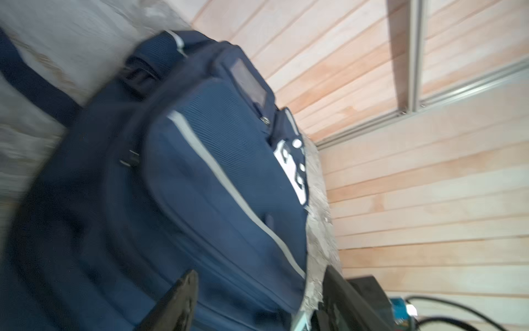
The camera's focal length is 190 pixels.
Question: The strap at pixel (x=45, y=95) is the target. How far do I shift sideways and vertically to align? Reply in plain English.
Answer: The in-plane displacement between the gripper axis and the strap at pixel (x=45, y=95) amounts to 0.194 m left and 0.069 m up.

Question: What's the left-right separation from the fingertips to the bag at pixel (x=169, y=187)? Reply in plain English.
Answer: Laterally, the bag lies away from the gripper tips by 0.064 m left.

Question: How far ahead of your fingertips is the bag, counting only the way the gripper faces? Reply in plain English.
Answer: To be level with the bag, the gripper must still advance 0.055 m.

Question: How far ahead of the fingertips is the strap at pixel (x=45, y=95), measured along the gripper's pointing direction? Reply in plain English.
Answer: For the fingertips to be even with the strap at pixel (x=45, y=95), the arm must advance 0.121 m.

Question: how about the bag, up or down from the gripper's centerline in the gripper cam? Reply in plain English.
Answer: Per the wrist feed, pointing the jaws at the bag needs a move up.

